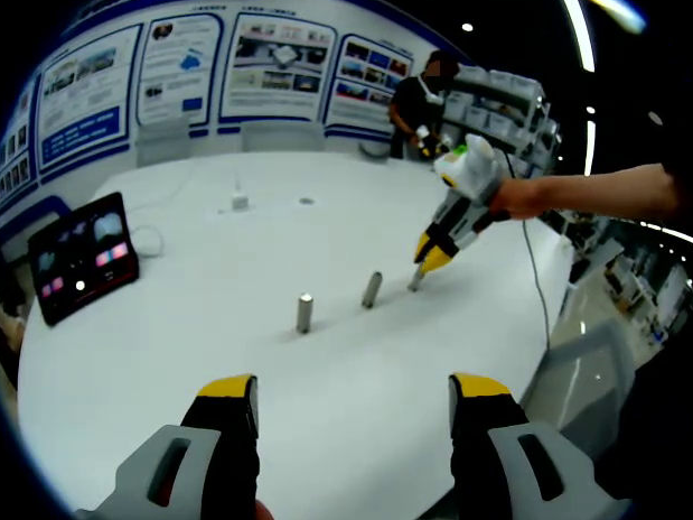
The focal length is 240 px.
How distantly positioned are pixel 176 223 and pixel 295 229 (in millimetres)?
256

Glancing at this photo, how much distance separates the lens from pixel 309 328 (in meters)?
0.27

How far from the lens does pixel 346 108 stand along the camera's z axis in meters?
2.06

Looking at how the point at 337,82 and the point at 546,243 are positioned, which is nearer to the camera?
the point at 546,243

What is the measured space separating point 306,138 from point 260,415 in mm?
1142

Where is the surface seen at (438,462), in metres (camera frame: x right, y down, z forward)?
(0.091, 0.200, 0.158)

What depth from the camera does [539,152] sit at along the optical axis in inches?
84.27

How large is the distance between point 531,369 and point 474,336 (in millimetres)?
125

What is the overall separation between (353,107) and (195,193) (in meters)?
2.15

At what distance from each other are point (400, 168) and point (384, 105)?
165.7cm

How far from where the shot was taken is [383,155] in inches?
43.76

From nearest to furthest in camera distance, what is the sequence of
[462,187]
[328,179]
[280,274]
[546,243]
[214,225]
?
1. [462,187]
2. [280,274]
3. [214,225]
4. [328,179]
5. [546,243]

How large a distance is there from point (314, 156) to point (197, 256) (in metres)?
0.81

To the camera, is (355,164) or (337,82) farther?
(337,82)

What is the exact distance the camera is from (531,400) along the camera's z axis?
22.9 cm

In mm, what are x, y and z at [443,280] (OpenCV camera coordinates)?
(180, 38, 412)

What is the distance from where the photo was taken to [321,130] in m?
1.06

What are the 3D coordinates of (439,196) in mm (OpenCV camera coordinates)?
(372, -256, 880)

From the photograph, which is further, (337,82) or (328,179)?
(337,82)

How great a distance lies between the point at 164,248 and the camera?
328 millimetres

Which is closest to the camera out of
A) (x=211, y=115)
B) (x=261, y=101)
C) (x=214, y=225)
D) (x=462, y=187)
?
(x=462, y=187)

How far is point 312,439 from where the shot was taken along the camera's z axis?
0.17m

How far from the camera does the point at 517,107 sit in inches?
66.00
